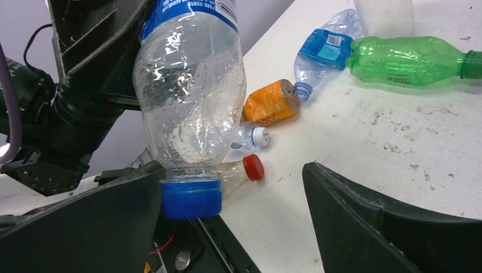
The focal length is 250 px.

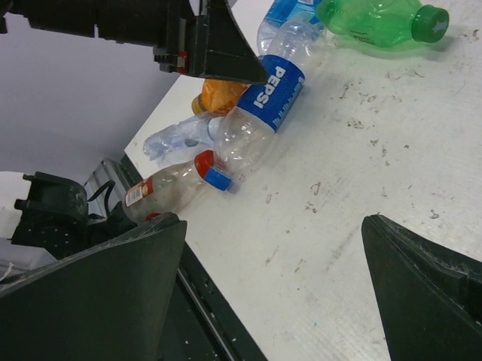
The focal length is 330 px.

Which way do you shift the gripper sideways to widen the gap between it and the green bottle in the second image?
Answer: left
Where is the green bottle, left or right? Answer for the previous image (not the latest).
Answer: right
